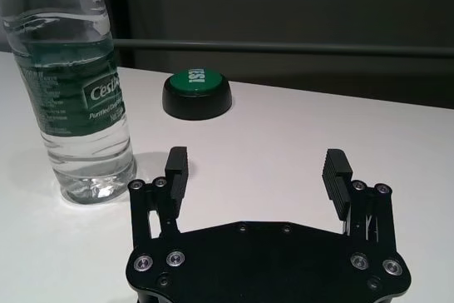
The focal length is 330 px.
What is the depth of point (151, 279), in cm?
9.7
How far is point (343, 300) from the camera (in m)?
0.091
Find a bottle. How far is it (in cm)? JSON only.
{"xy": [52, 5], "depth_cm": 19.1}
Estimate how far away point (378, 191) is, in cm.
14.0
